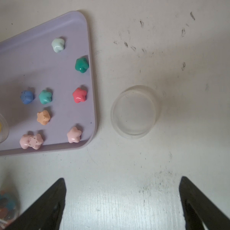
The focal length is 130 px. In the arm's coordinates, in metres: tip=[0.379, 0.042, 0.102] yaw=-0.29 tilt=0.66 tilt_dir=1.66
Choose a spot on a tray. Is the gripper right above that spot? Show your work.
Tray: pixel (11, 69)
Spot straight below the gripper: (137, 160)
Gap right in the picture ≈ -0.269 m
Gap up in the picture ≈ 0.160 m
Picture right, in the arm's axes = (cos(yaw), sin(yaw)) = (cos(-0.29), sin(-0.29)) = (0.958, -0.286)
Picture up, in the arm's axes = (-sin(yaw), cos(yaw)) = (0.286, 0.958)
Move = gap right × picture right + gap up × picture up = -0.269 × (0.958, -0.286) + 0.160 × (0.286, 0.958) = (-0.212, 0.230) m
Target = tip + move = (0.379, 0.042) + (-0.212, 0.230) = (0.167, 0.272) m
Length of the move = √((-0.212)² + 0.230²) = 0.313 m
Lined up (within 0.02 m)? 0.313 ≥ 0.02, so no
